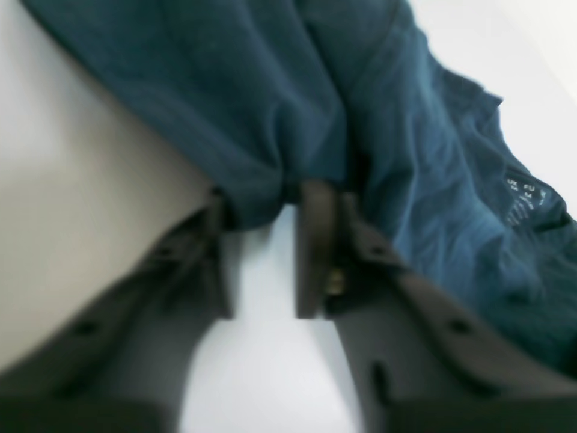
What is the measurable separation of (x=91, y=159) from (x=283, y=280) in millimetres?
75

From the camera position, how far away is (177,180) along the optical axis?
10.5cm

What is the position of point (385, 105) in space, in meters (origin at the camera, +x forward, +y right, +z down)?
(0.111, 0.032, -0.037)

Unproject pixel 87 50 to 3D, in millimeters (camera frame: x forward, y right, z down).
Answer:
(96, -60, -50)

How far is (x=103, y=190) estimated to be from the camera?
0.297 ft

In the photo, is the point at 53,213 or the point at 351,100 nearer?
the point at 53,213

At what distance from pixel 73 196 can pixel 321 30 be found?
97 millimetres

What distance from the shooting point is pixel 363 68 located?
0.113m

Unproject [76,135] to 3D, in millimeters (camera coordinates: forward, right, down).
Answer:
(89, -60, -23)

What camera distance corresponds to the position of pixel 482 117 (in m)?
0.251

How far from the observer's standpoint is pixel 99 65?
96 mm

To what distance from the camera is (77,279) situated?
82 mm

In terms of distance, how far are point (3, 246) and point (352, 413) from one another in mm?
127

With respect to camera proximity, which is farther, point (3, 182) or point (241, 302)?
point (241, 302)

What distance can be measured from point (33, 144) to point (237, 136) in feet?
0.179

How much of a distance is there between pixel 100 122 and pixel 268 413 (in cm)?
10.5

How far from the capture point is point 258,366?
0.355 feet

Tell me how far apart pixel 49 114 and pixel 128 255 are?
44mm

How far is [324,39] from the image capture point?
0.116 meters

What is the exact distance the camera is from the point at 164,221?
10.0 centimetres

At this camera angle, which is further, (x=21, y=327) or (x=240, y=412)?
(x=240, y=412)
